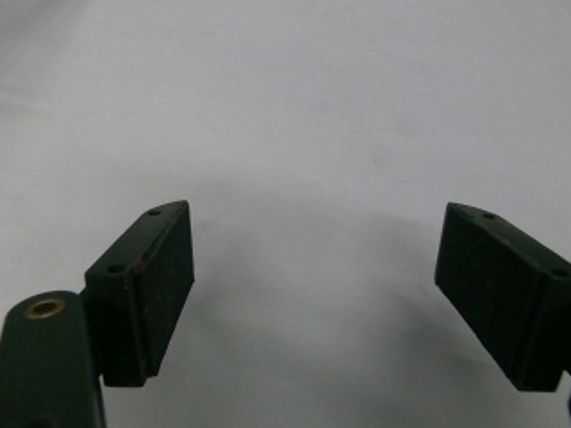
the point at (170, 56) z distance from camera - 16 centimeters
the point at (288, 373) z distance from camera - 10 centimeters
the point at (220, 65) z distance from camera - 16 centimeters
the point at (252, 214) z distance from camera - 12 centimeters
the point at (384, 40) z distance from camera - 17 centimeters
